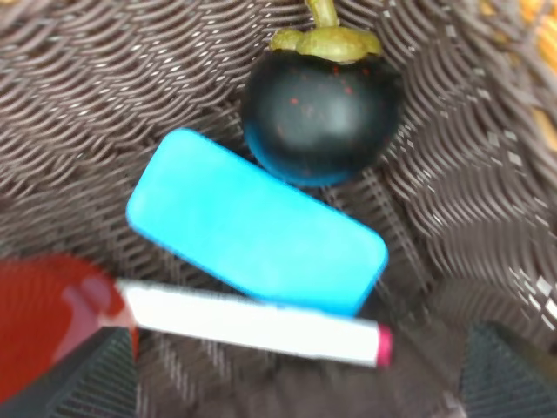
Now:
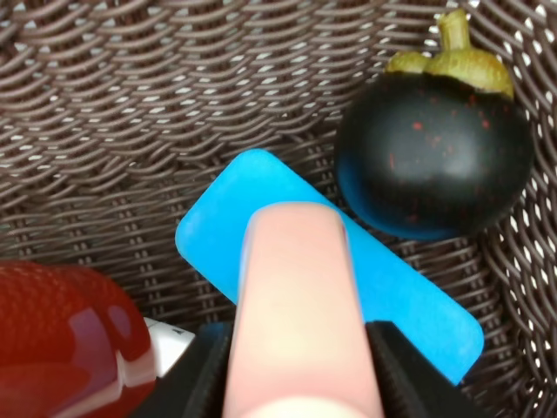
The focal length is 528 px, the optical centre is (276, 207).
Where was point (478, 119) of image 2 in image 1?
[341, 87]
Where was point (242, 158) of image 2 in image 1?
[168, 139]
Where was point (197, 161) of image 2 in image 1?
[134, 144]
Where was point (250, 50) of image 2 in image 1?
[150, 48]
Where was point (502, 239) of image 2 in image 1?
[399, 165]
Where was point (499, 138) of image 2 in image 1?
[360, 99]
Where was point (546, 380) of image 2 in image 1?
[446, 272]
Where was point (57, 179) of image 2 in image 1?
[17, 183]
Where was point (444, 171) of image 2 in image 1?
[321, 134]
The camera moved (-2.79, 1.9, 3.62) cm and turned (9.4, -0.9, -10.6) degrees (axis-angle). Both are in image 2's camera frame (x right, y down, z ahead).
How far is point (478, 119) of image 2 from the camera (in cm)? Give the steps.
Match in image 1: (341, 87)
Lens distortion: small
With the camera's turn undone = (341, 87) rotated by (-9.4, 0.9, 10.6) degrees = (361, 189)
Shift in x = 361 - 478 = -117 px
Pixels from centre = 361 - 276 = 85 px
Depth = (focal length * move right - pixels from centre * move ahead) / shift = (528 * (-2.79) - 85 * 3.62) / (-117) = (-1473.12 - 307.7) / (-117) = -1780.82 / (-117) = 15.2 cm
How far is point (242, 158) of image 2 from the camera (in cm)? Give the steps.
Match in image 1: (168, 139)
Lens distortion: small
With the camera's turn undone = (168, 139) rotated by (-9.4, 0.9, 10.6) degrees = (184, 208)
Shift in x = 184 - 242 = -58 px
Pixels from centre = 184 - 276 = -92 px
Depth = (focal length * move right - pixels from centre * move ahead) / shift = (528 * (-2.79) - (-92) * 3.62) / (-58) = (-1473.12 - (-333.04)) / (-58) = -1140.08 / (-58) = 19.7 cm
